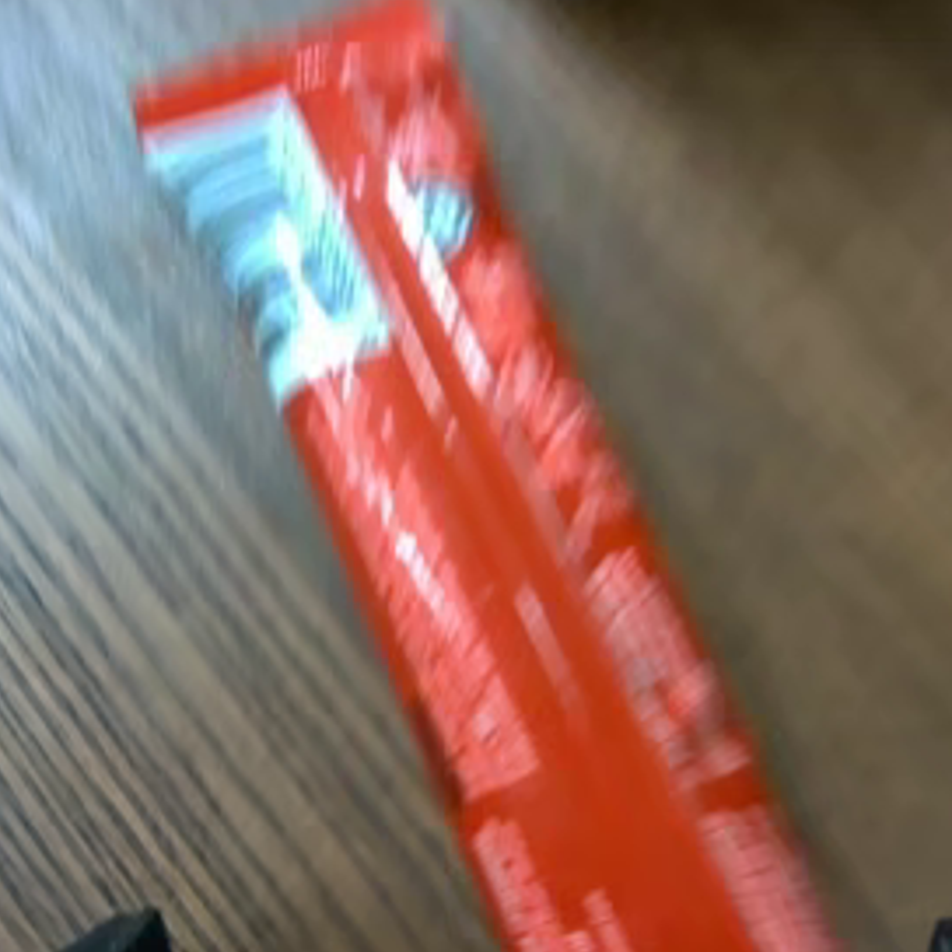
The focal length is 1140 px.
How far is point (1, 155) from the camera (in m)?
0.124
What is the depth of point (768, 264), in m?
0.133
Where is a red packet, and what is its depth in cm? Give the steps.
Location: (313, 138)
Opposite edges: (400, 695), (666, 578)
Size in pixels = √((666 - 400)² + (695 - 578)²) = 291 px
Actual size ≈ 2.8 cm
Distance from the camera = focal length · actual size / size in pixels = 1140 · 2.8 / 291 = 11.0 cm
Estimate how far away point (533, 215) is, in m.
0.131
